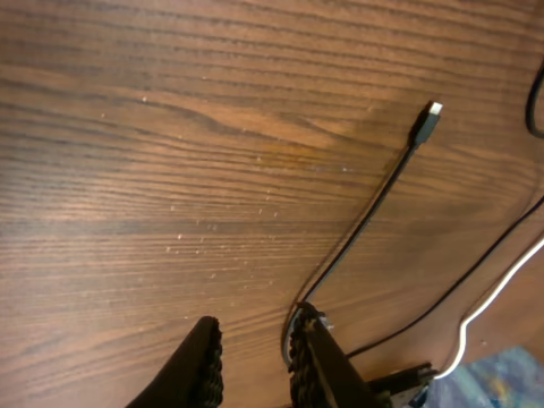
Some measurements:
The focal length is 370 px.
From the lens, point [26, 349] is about 8.4 in away.
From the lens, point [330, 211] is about 10.6 in away.
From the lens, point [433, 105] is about 9.8 in away.
